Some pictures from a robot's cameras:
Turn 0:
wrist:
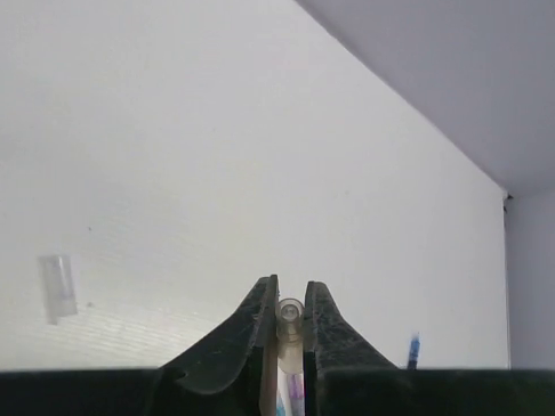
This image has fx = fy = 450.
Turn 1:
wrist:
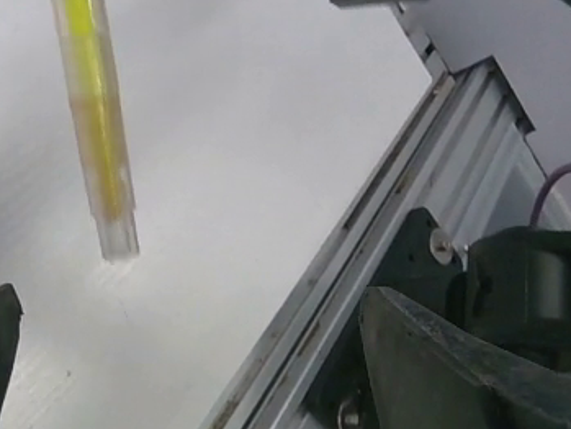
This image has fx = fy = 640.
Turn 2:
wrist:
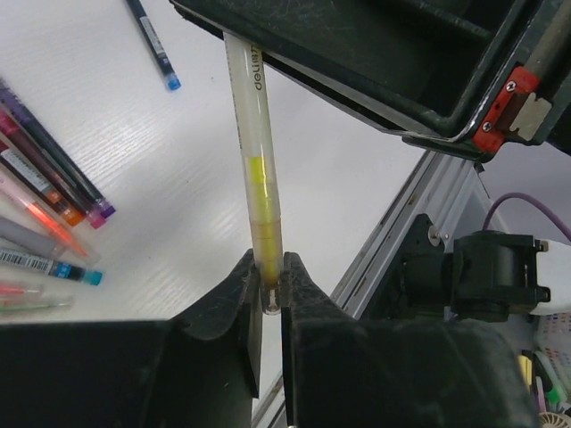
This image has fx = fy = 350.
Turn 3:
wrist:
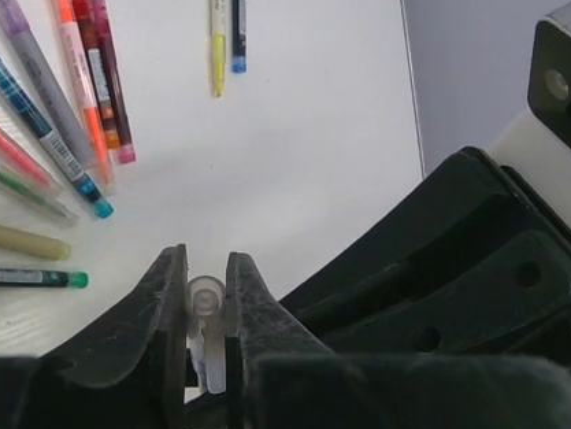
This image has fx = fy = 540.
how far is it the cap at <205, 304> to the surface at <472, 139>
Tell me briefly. Just about 0.643 metres.
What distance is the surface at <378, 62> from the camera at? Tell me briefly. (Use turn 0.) About 0.604 metres.
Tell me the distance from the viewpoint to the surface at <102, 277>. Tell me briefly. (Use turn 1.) 0.320 metres, roughly.
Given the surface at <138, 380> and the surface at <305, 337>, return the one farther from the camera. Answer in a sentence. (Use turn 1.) The surface at <305, 337>, it's more distant.
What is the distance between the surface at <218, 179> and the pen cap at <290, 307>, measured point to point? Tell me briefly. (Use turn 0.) About 0.279 metres, straight-line.
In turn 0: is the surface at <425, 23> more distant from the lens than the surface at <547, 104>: no
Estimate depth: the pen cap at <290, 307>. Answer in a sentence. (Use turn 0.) It's 0.131 metres away.
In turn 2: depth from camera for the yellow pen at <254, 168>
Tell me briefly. 0.103 metres, roughly.
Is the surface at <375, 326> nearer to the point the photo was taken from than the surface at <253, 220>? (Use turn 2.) yes
